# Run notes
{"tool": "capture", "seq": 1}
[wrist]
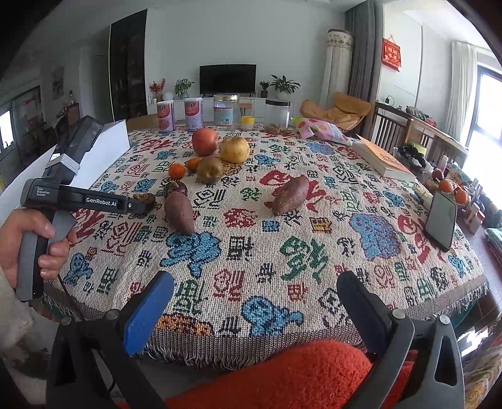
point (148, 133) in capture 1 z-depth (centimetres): 63.1
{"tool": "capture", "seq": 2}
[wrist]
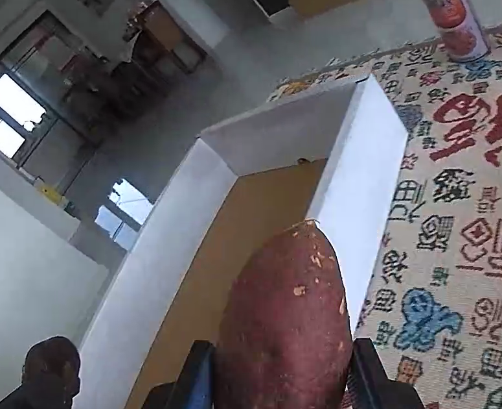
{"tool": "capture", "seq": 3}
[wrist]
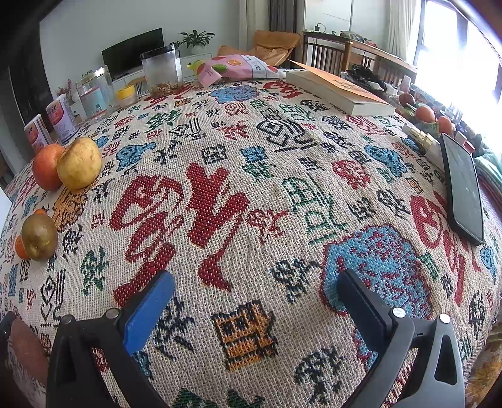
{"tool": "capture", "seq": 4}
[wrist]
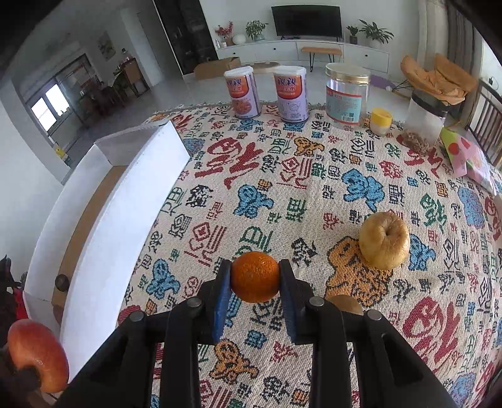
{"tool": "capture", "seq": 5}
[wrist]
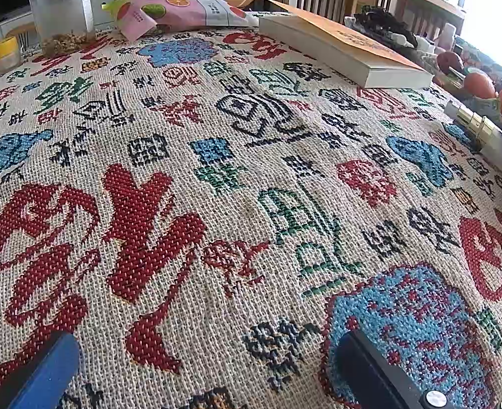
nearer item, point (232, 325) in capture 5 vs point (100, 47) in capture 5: point (232, 325) in capture 5
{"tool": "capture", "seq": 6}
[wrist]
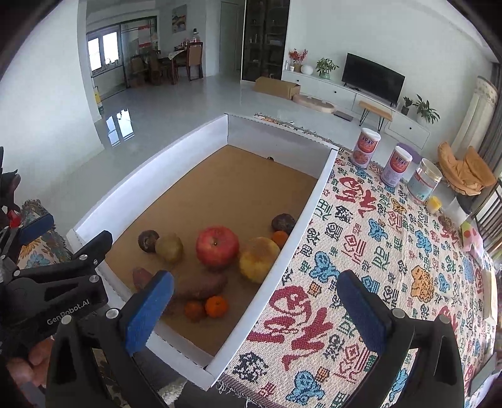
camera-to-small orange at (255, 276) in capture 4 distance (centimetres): 11.2
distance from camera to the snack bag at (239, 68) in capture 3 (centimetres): 31.9
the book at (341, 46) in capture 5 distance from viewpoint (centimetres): 29.7
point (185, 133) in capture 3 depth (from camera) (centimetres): 21.4
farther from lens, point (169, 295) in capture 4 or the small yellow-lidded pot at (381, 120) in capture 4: small yellow-lidded pot at (381, 120) in capture 4
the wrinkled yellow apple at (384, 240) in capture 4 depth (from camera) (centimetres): 17.1
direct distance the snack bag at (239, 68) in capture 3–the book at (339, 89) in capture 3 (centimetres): 21.1
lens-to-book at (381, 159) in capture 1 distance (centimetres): 43.3
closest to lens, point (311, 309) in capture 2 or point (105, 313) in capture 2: point (311, 309) in capture 2
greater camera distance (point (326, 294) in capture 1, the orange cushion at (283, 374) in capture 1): point (326, 294) in capture 1
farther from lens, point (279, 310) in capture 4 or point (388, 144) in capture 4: point (388, 144) in capture 4
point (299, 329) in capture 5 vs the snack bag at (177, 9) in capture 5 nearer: point (299, 329) in capture 5
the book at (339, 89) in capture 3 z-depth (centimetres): 25.8
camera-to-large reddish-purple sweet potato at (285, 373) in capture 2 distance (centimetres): 9.1
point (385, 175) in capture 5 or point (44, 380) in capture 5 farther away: point (385, 175) in capture 5
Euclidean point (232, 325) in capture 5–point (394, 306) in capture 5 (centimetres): 7.5
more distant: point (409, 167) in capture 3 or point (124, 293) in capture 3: point (409, 167) in capture 3
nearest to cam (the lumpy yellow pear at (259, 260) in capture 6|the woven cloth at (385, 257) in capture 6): lumpy yellow pear
